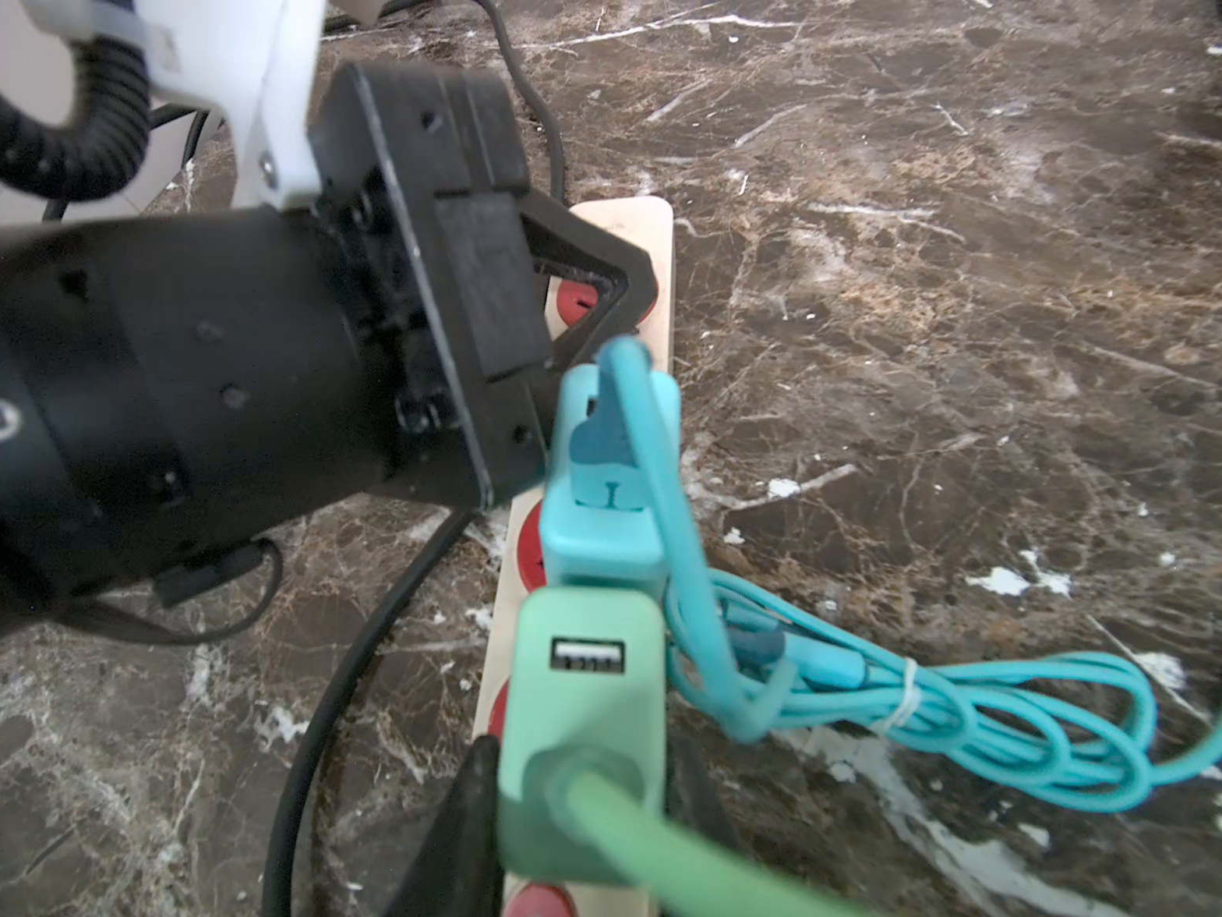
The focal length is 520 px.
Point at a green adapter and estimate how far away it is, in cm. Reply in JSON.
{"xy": [585, 709], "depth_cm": 7.9}
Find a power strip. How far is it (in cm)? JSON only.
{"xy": [642, 222], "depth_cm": 20.1}
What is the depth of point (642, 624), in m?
0.08
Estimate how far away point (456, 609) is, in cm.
17.9
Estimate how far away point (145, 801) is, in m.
0.17
